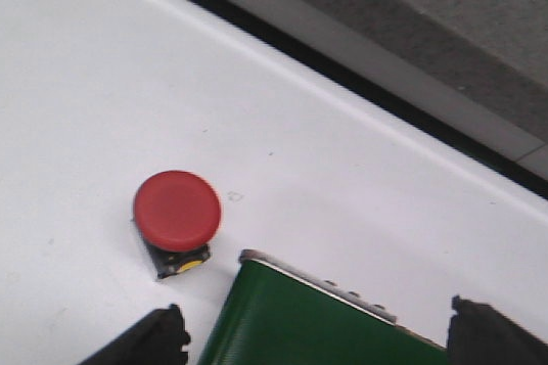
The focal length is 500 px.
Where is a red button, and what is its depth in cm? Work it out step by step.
Pixel: (176, 204)
Opposite edges: (134, 211), (220, 211)
Apparent span = 220 - 134 = 86 px
Real span ≈ 3.7 cm
Depth = focal length × real span / apparent span = 500 × 3.7 / 86 = 21.5 cm
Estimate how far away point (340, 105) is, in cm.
36.0
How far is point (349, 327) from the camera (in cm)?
24.1
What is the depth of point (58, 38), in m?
0.30
